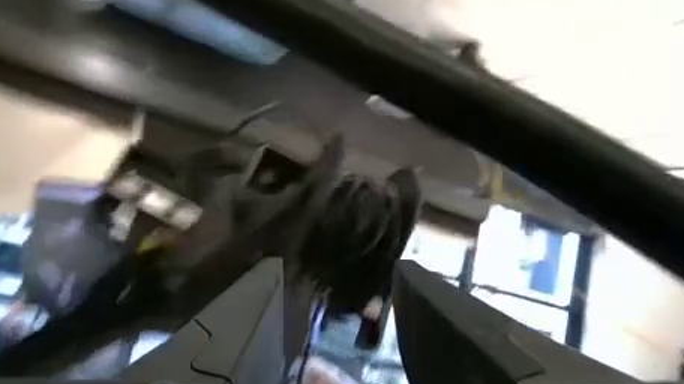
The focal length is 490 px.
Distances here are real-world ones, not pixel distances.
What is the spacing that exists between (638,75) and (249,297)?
3.554 metres

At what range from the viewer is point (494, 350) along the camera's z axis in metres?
0.067

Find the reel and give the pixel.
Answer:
(365, 230)

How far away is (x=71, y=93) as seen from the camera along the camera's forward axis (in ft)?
9.181

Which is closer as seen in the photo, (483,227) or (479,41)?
(479,41)

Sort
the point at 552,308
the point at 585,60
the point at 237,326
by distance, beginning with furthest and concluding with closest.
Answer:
1. the point at 552,308
2. the point at 585,60
3. the point at 237,326

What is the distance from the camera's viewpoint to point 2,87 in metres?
2.610

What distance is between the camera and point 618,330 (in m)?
4.552

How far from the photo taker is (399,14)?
2964 mm

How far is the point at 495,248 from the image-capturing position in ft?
14.881

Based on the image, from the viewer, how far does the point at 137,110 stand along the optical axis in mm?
3001

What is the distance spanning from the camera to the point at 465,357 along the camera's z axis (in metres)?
0.072

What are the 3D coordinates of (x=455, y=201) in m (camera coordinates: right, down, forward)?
(0.971, 0.086, 4.338)

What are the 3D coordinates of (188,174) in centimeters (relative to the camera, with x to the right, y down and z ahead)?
(-9.2, -1.0, 28.1)

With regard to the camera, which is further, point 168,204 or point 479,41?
point 479,41

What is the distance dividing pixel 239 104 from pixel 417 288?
3.400m

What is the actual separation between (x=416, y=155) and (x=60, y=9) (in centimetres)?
279.7

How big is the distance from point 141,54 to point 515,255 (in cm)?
362.4
